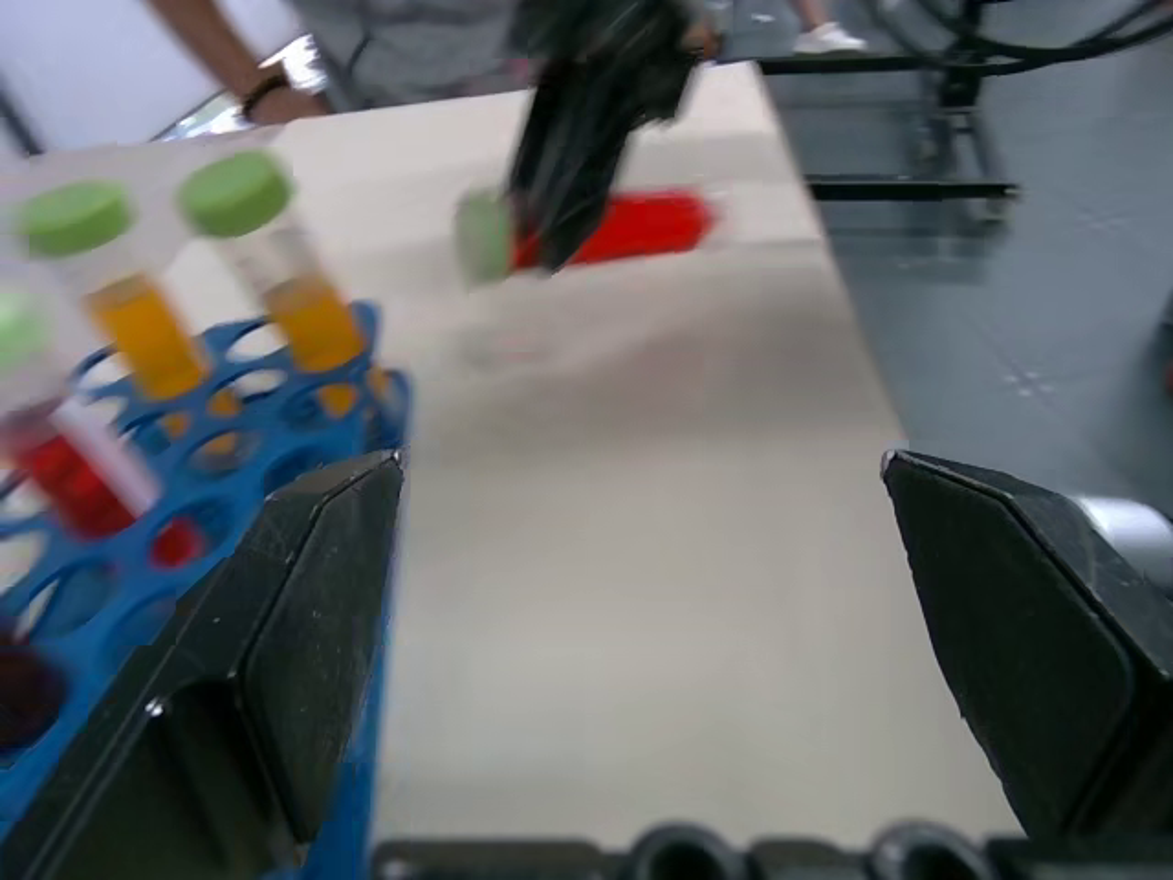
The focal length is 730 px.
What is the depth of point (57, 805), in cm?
5.2
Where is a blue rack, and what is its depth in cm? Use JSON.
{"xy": [112, 600], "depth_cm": 20.0}
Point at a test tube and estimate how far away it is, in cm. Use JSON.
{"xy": [239, 200], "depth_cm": 21.9}
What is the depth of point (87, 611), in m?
0.213
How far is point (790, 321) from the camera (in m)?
0.328
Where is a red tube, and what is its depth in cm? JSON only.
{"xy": [669, 220], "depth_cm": 31.5}
